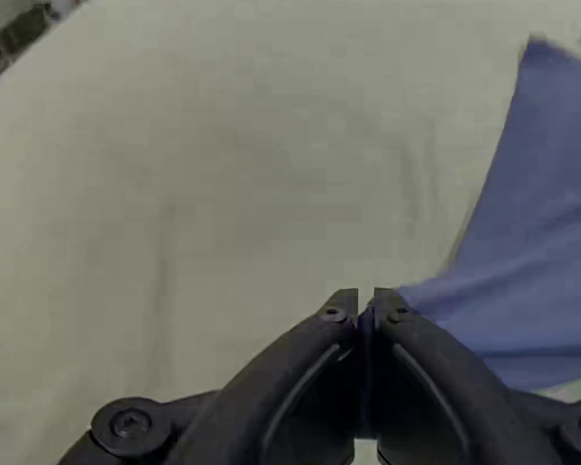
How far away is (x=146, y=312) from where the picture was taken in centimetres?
21.2

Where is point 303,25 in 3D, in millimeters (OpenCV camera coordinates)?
(7, -267, 368)

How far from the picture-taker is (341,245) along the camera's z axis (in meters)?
0.213

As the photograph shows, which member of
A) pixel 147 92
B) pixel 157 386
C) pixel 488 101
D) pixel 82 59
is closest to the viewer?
pixel 157 386

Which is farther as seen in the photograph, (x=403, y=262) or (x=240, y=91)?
(x=240, y=91)

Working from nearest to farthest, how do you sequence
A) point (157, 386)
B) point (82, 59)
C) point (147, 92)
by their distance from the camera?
1. point (157, 386)
2. point (147, 92)
3. point (82, 59)

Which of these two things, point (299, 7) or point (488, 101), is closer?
point (488, 101)

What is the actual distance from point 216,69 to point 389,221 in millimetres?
267

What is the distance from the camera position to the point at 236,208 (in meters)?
0.241

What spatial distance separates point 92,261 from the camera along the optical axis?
239 millimetres

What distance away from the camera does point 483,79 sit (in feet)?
0.884

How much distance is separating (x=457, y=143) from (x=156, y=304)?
0.258m

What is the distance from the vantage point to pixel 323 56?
1.060 feet

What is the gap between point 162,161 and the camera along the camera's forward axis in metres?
0.278

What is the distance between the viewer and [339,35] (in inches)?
13.59

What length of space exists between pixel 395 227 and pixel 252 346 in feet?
0.389

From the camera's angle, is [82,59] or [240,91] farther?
[82,59]

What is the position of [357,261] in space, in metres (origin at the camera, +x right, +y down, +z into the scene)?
(0.041, 0.019, 0.206)

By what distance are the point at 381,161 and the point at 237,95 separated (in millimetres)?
164

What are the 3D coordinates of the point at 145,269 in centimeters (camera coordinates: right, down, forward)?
(-10.5, 3.1, 22.8)

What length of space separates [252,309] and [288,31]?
13.45 inches

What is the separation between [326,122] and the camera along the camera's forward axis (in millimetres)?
270

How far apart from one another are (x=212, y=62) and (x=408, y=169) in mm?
269
